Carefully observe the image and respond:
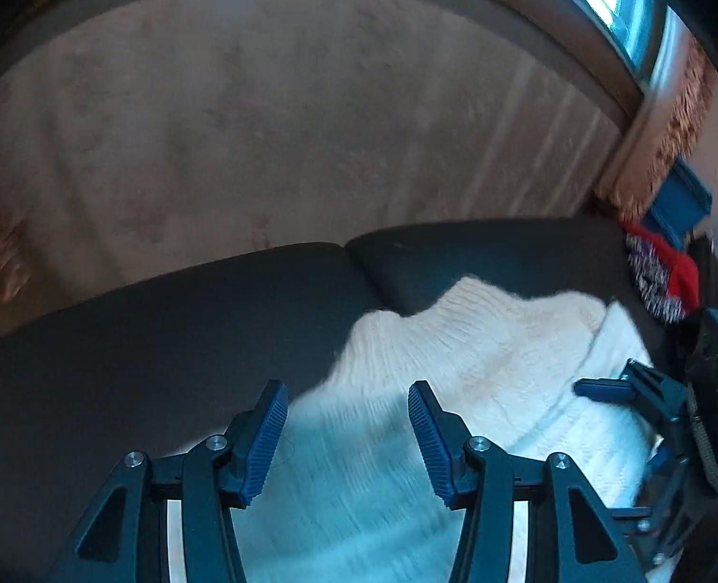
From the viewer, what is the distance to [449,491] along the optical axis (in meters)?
0.062

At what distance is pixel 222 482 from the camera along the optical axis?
2.31 inches

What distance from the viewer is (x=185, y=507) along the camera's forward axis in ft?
0.147

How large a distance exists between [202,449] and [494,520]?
7.9 centimetres

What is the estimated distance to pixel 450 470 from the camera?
0.219 feet

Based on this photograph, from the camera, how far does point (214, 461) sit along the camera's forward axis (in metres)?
0.064

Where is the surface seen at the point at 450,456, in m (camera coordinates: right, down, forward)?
(0.026, 0.046, 0.071)

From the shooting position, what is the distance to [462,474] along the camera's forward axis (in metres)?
0.065

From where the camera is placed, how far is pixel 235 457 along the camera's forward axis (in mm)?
67

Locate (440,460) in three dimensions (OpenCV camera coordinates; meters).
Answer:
(0.024, 0.049, 0.073)

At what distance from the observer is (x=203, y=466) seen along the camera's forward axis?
6.0 cm

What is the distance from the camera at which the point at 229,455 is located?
6.9 centimetres

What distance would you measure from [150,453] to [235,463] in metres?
0.134

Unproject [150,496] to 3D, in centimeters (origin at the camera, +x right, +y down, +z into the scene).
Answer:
(-5.5, 5.4, 4.8)
